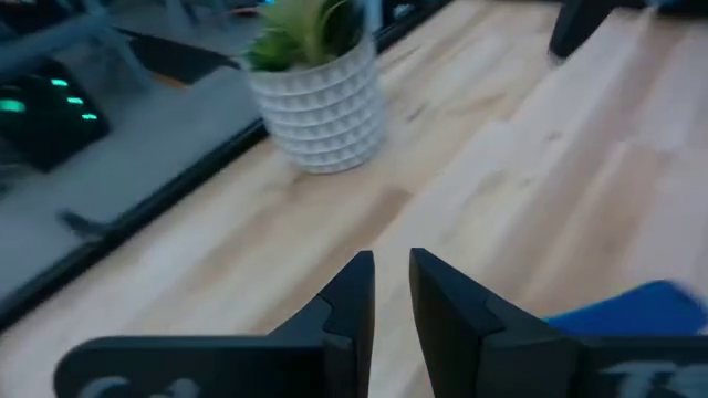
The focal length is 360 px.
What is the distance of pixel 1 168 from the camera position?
7.847 ft

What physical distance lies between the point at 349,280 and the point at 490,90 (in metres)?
0.47

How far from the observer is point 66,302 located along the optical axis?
0.36 meters

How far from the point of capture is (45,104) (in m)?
2.25

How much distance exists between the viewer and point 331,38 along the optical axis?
32.8 cm

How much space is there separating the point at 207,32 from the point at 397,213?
3.79 m

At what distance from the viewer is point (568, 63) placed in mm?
494

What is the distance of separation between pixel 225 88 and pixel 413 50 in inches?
97.56

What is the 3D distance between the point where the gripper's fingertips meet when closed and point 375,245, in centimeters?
23.0

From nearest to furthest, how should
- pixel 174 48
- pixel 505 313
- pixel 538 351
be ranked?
pixel 538 351
pixel 505 313
pixel 174 48

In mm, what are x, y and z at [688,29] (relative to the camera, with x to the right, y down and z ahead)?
(462, -240, 496)

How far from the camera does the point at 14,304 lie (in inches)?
13.64

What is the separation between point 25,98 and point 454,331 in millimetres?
3009

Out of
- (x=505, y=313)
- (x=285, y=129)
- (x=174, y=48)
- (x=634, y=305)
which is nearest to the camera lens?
(x=505, y=313)

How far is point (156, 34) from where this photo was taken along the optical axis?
3.44 meters

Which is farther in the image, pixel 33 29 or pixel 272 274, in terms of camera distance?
pixel 33 29

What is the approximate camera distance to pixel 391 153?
0.43m

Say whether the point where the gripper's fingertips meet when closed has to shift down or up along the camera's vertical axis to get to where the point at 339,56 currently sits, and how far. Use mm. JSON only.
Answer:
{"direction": "up", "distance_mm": 153}

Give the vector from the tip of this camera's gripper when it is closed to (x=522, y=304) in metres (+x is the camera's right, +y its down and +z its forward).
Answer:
(0.118, 0.061, 0.166)

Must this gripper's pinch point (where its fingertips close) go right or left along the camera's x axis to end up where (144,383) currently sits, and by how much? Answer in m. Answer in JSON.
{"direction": "left", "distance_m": 0.032}

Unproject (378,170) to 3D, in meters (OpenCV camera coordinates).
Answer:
(0.025, -0.035, 0.409)

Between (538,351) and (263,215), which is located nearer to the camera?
(538,351)

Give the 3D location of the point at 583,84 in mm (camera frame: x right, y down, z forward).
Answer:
(290, -150, 455)

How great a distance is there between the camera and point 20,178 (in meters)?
2.34

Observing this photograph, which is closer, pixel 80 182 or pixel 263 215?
pixel 263 215

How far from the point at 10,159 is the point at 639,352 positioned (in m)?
3.33

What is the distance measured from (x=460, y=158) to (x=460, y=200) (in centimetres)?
6.4
